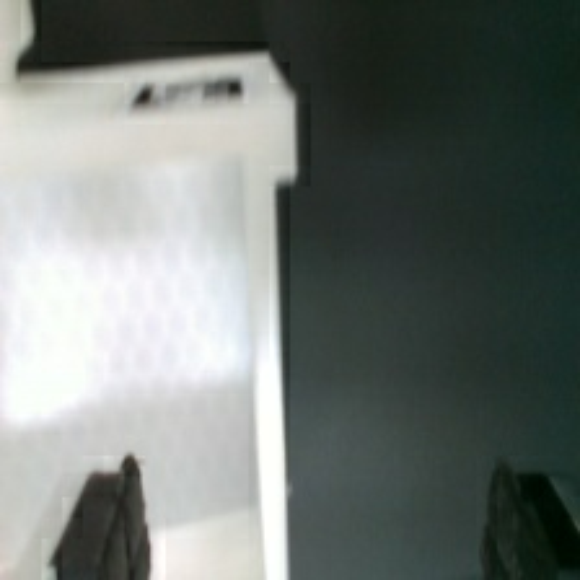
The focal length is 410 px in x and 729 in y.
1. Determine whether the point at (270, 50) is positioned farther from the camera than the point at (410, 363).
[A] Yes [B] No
B
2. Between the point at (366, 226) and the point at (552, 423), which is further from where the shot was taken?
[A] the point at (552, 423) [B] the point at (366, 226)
A
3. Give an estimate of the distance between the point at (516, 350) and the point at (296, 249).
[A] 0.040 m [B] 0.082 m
B
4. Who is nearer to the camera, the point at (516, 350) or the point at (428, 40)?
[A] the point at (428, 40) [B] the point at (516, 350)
A
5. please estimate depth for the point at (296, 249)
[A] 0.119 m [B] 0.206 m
A
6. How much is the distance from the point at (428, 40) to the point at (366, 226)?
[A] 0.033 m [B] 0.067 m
A
